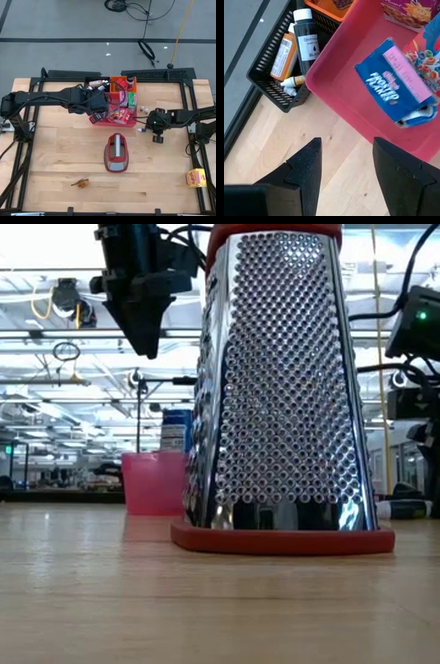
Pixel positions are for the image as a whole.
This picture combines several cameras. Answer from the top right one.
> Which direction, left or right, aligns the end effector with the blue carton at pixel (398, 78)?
The answer is right.
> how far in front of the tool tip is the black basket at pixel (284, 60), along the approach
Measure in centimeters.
Around 23.3 cm to go.
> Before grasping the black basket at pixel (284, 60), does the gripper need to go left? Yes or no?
yes
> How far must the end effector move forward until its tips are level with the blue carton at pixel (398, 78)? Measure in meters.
0.074 m from the fingertips.
